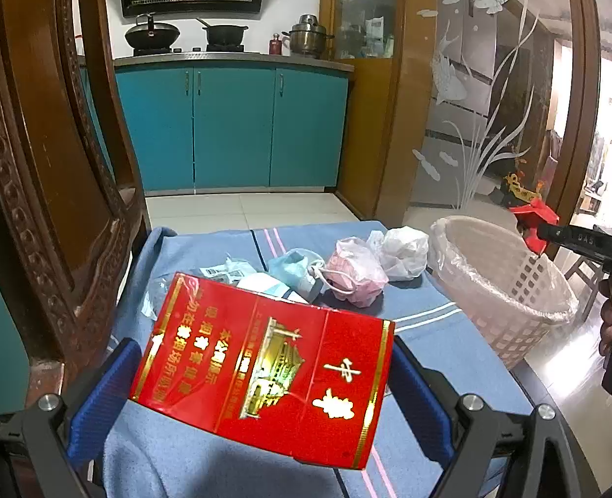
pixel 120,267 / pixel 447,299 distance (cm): 38.9
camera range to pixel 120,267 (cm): 24.1
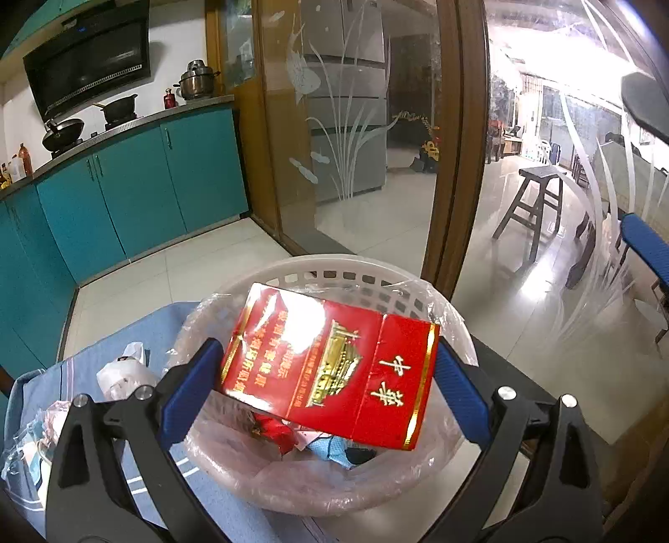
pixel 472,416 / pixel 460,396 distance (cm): 1.2
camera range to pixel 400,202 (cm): 56.1
